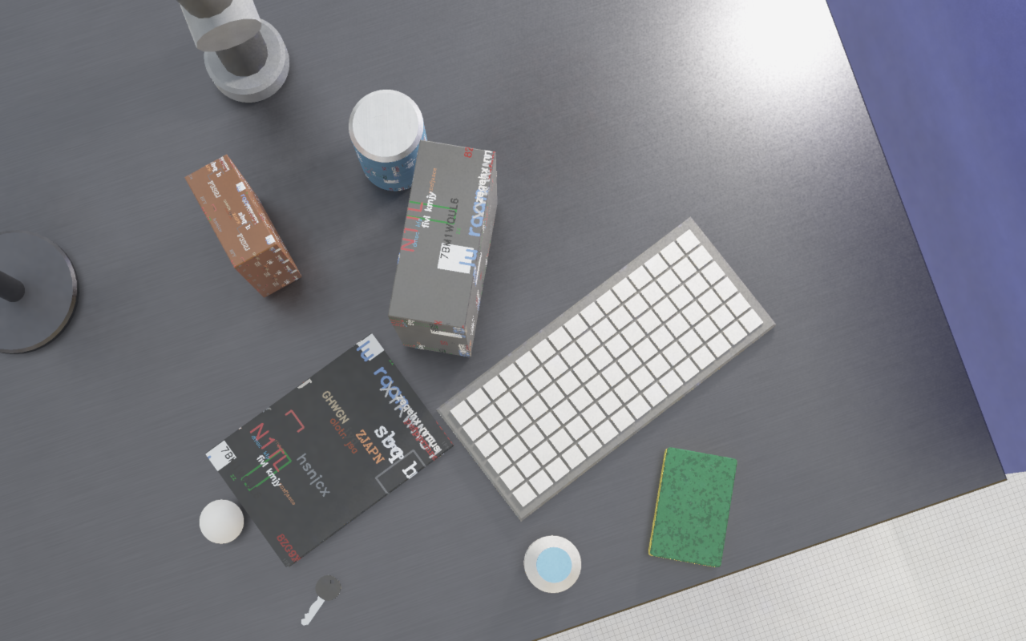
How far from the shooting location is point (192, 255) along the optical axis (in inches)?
58.29

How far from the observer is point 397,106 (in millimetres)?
1376

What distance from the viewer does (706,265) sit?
1466 millimetres

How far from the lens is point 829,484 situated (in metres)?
1.452

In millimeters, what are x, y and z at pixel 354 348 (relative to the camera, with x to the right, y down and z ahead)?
(-147, 26, 1447)

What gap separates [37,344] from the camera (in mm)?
1455

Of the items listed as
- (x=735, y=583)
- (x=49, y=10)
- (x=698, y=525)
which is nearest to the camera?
(x=698, y=525)

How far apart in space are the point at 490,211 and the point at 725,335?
0.260 metres

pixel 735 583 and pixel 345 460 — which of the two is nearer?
pixel 345 460

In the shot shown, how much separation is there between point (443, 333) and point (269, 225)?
0.645 feet

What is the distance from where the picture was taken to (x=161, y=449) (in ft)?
4.772

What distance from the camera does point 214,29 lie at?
130.2cm

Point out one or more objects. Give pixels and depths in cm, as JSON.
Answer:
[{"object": "box", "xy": [445, 248], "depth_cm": 127.9}, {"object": "ball", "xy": [221, 522], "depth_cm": 140.6}]

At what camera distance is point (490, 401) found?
144.8 centimetres

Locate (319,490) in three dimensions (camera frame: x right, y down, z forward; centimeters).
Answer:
(-17.7, 15.6, 142.9)

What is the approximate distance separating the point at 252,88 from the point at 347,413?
1.047ft

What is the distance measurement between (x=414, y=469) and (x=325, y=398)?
106 mm

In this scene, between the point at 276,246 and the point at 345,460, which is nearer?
the point at 276,246
